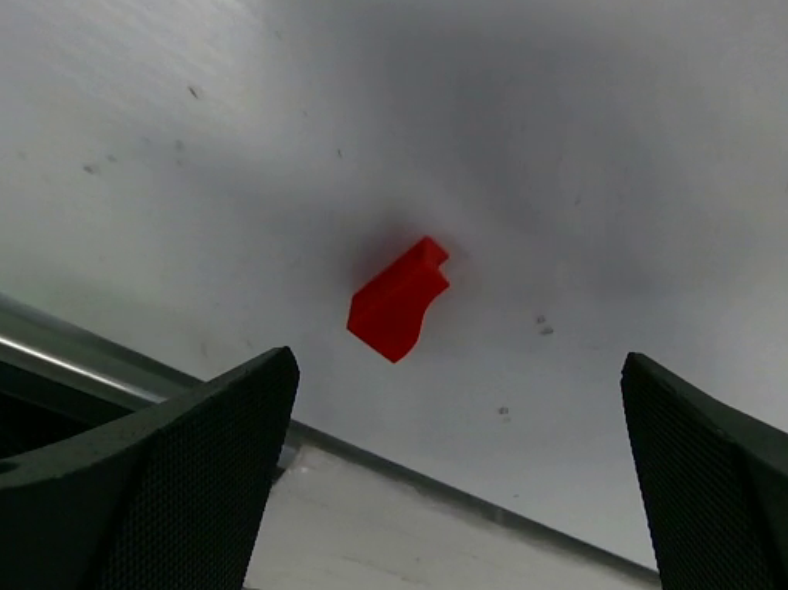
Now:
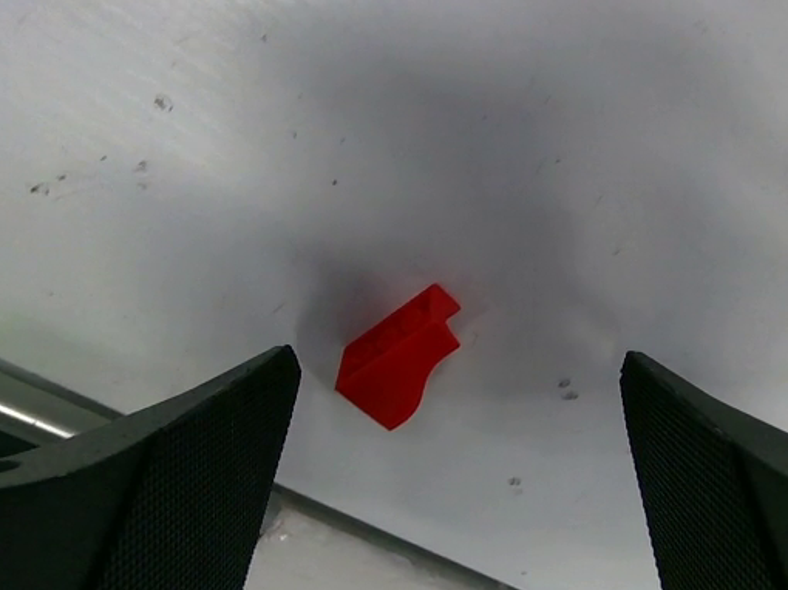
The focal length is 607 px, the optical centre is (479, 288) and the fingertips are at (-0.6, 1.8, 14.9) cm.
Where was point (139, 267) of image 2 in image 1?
[175, 233]
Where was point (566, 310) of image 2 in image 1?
[540, 255]
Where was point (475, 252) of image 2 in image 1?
[460, 208]
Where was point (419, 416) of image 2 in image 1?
[418, 349]
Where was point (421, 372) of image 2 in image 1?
[418, 312]
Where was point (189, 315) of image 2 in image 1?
[218, 273]
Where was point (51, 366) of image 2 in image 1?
[99, 324]
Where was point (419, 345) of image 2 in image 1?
[416, 288]
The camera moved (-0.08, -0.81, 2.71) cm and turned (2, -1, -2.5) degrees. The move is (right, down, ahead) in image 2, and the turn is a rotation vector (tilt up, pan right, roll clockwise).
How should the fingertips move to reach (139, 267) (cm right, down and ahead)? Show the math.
In image 1: (175, 233)
Lens distortion: small
Without the rotation = (175, 233) rotated by (-2, 1, 2.5) degrees = (191, 242)
Shift in x = 191 - 139 = 52 px
Pixels from centre = 191 - 479 = -288 px
Depth = (focal length * move right - pixels from centre * move ahead) / shift = (607 * (-0.08) - (-288) * 2.71) / 52 = (-48.56 - (-780.48)) / 52 = 731.92 / 52 = 14.1 cm
Right of the camera = (x - centre x) * depth / focal length = (139 - 479) * 14.1 / 607 = -7.9 cm
Down from the camera = (y - centre y) * depth / focal length = (267 - 288) * 14.1 / 607 = -0.5 cm
From the fingertips = (right, down, depth) - fingertips = (-7.9, -0.5, 14.1) - (-0.6, 1.8, 14.9) = (-7.3, -2.3, -0.8) cm
Would the fingertips close on that exact spot? no
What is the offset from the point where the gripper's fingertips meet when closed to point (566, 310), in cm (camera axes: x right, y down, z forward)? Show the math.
In image 1: (540, 255)
Lens distortion: small
Without the rotation = (540, 255) rotated by (-2, 1, 2.5) degrees = (552, 279)
Shift in y = 279 - 310 = -31 px
Pixels from centre = 279 - 288 = -9 px
Depth = (focal length * move down - pixels from centre * move ahead) / shift = (607 * (-0.81) - (-9) * 2.71) / (-31) = (-491.67 - (-24.39)) / (-31) = -467.28 / (-31) = 15.1 cm
Right of the camera = (x - centre x) * depth / focal length = (566 - 479) * 15.1 / 607 = 2.2 cm
Down from the camera = (y - centre y) * depth / focal length = (310 - 288) * 15.1 / 607 = 0.5 cm
From the fingertips = (right, down, depth) - fingertips = (2.2, 0.5, 15.1) - (-0.6, 1.8, 14.9) = (2.8, -1.3, 0.2) cm
Would the fingertips close on that exact spot? maybe
